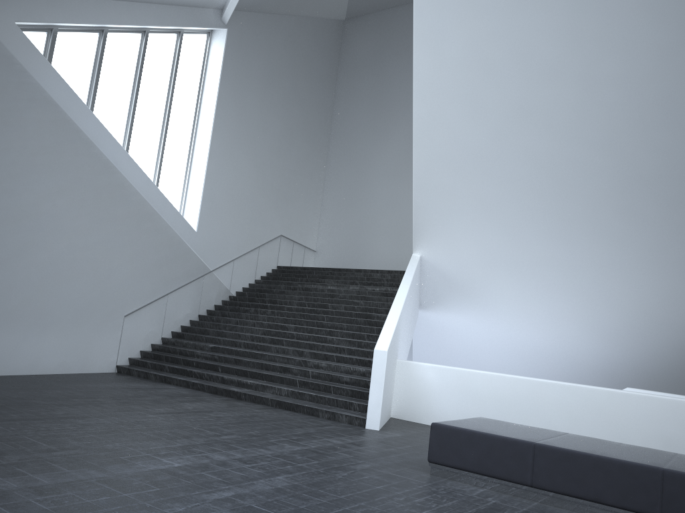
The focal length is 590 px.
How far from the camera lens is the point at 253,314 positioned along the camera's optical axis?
1563 centimetres

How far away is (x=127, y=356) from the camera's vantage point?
13652 millimetres

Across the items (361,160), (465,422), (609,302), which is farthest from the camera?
(361,160)

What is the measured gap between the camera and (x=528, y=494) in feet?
19.6

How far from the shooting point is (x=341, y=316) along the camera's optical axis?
15.0m

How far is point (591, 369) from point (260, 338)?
789cm

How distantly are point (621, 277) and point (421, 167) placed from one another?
471 cm

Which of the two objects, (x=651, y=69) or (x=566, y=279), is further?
(x=566, y=279)

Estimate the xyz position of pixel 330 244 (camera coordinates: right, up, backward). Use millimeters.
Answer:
(-468, 495, -23709)

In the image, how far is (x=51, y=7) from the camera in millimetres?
10977

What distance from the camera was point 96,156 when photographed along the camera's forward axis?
12316mm

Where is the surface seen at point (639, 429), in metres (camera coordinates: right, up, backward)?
(4.41, -2.57, -8.82)

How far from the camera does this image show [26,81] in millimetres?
10587

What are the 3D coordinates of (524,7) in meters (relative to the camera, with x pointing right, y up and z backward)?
(2.88, 3.96, -9.40)

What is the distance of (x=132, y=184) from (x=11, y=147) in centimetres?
322

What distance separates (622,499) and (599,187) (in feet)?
21.7

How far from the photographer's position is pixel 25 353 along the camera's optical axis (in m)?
11.0

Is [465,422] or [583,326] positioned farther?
[583,326]

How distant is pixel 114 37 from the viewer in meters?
13.4

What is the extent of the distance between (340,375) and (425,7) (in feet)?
22.6

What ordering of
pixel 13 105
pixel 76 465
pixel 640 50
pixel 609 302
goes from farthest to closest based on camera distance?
pixel 609 302 > pixel 13 105 > pixel 640 50 > pixel 76 465

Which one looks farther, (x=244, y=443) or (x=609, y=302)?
(x=609, y=302)

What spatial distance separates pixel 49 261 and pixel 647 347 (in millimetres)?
12247
